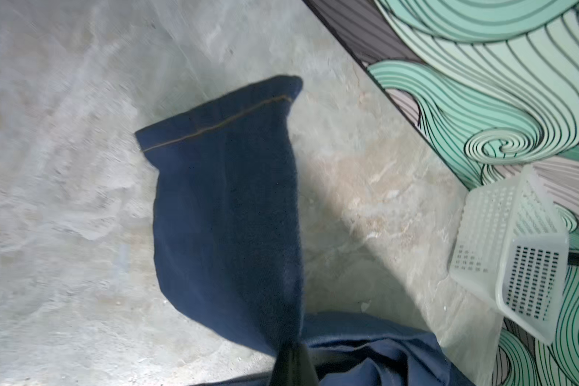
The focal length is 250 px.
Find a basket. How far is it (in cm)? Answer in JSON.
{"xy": [526, 268], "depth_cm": 65.2}
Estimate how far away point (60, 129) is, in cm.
20.6
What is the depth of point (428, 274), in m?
0.49
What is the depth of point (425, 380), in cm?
40.5
